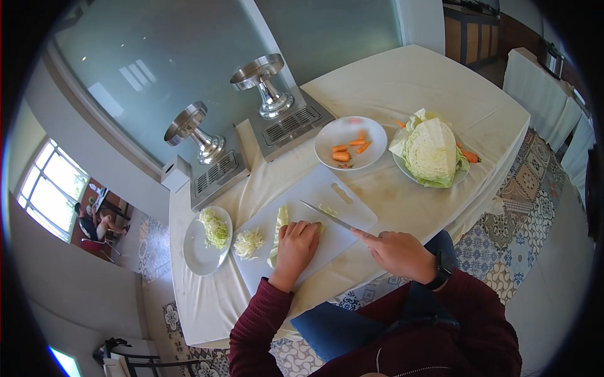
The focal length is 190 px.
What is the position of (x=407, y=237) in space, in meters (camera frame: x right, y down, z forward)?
(0.176, 0.075, 0.293)

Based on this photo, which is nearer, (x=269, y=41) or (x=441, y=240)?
(x=441, y=240)

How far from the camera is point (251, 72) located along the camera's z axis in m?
0.614

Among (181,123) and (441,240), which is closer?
(441,240)

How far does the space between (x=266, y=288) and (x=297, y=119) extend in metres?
0.530

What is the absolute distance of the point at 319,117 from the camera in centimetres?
60.1

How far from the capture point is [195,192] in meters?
0.627

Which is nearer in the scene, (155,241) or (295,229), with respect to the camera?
(295,229)

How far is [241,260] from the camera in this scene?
1.535ft

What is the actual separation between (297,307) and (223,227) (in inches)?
12.08

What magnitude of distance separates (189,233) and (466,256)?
139.1 cm

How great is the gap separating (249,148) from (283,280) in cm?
49.2

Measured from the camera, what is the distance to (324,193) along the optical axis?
48.4cm

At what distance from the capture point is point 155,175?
76.2 cm

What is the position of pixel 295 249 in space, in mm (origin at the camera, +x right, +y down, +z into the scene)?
(-19, 109, 369)

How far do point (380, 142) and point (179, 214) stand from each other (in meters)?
0.806

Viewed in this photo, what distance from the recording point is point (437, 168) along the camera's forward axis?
348 mm

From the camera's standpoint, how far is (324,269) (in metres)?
0.397

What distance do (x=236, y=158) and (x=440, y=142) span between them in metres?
0.614

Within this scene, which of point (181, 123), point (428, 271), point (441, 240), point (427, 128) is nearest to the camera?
point (428, 271)

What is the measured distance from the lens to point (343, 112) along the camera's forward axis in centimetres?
61.8

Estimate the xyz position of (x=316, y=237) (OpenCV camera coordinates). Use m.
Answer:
(0.025, 0.096, 0.419)

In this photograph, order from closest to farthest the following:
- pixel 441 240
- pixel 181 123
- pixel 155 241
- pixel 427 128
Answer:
pixel 427 128 < pixel 441 240 < pixel 181 123 < pixel 155 241
